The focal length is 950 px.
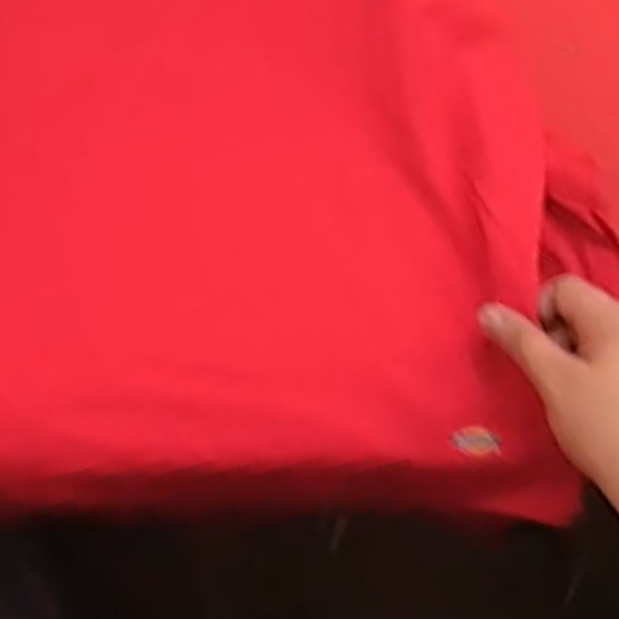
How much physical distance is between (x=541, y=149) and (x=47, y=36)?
1.050 feet

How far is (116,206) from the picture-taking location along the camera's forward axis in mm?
625

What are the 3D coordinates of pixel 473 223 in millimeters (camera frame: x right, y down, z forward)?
(96, -52, 593)

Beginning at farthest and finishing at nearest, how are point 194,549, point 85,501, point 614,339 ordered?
point 194,549, point 85,501, point 614,339

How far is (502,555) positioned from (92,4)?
1.076 meters

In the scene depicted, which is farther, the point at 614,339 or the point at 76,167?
the point at 76,167

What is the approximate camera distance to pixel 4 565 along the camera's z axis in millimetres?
1113

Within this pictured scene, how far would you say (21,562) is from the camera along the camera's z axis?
3.739 ft

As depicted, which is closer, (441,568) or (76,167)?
(76,167)

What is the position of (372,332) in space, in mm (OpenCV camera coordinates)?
(37, 14, 598)

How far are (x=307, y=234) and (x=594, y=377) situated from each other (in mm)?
199

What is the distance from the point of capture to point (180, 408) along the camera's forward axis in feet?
1.962

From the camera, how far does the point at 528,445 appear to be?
1.908ft

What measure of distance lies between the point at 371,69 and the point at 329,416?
0.218 metres

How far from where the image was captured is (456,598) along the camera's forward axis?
1.447m

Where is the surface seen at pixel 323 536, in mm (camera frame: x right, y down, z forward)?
(15, 330, 1423)

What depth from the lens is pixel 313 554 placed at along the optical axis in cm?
141.4

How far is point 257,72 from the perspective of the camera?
2.047ft

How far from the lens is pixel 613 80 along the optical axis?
0.657 metres

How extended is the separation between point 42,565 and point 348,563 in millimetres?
469

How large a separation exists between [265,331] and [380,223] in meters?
0.099

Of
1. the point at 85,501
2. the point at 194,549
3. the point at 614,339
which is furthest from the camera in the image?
the point at 194,549
